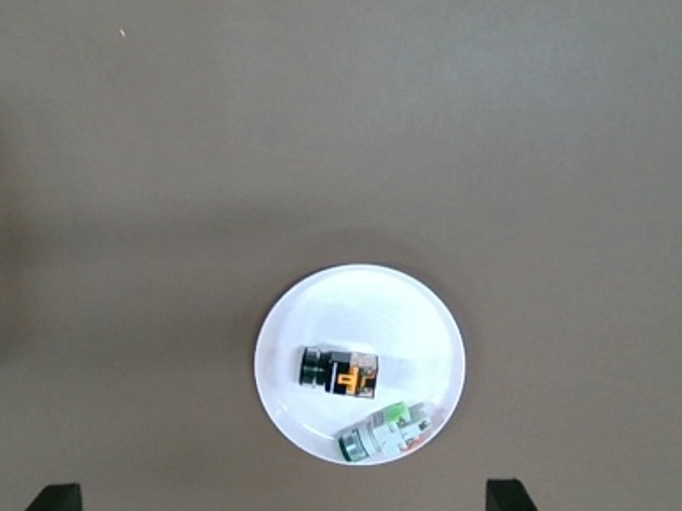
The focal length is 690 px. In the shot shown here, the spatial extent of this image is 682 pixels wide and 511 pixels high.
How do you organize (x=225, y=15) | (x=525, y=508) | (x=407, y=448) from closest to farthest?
(x=525, y=508) → (x=225, y=15) → (x=407, y=448)

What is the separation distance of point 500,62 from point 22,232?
441 mm

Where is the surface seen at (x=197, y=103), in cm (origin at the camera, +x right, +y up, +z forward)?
(-12.3, 13.0, 57.9)

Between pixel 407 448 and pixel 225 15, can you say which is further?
pixel 407 448

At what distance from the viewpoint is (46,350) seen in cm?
62.0

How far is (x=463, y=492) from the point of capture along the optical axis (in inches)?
25.29

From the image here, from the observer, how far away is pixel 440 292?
23.94 inches

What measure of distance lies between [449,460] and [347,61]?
0.371 meters

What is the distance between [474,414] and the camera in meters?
0.628

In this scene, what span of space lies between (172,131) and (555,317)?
373mm

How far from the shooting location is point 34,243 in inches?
23.70

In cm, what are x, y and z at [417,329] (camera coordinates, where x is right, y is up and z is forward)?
(6.8, -6.6, 61.0)

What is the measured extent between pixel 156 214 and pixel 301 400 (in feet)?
0.690

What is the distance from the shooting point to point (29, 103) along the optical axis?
57.9 cm

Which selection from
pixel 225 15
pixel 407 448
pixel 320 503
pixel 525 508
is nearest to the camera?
pixel 525 508

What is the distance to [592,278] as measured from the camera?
60.4 centimetres

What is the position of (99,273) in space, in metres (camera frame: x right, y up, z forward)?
(-0.215, -0.016, 0.606)

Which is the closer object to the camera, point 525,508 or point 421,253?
point 525,508

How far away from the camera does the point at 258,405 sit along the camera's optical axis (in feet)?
2.063

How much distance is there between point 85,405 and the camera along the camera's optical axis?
0.629m

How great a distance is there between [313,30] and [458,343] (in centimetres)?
29.5

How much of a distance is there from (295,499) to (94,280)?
276 mm

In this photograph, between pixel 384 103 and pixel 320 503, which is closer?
pixel 384 103
